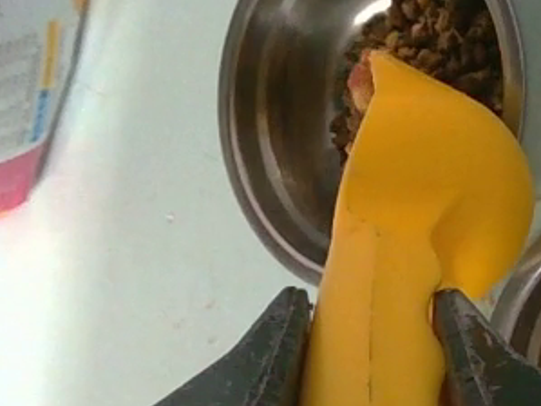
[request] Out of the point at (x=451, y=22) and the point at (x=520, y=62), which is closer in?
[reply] The point at (x=520, y=62)
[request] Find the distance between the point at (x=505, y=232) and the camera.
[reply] Roughly 185 mm
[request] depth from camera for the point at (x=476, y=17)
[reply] Roughly 249 mm
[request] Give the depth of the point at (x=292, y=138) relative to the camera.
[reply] Roughly 307 mm
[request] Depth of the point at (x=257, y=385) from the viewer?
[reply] Roughly 97 mm
